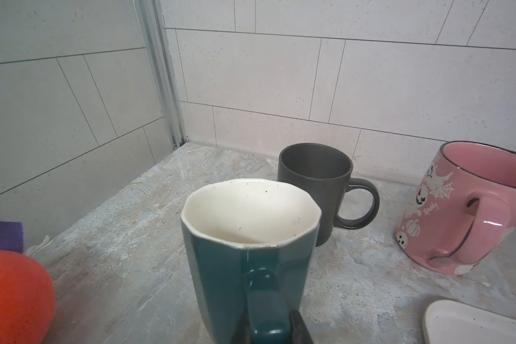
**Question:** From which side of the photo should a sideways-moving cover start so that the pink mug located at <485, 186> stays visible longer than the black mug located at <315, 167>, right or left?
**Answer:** Left

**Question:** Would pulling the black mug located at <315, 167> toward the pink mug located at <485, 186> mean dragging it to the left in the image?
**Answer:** No

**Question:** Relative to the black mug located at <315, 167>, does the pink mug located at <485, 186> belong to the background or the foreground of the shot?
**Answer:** The foreground

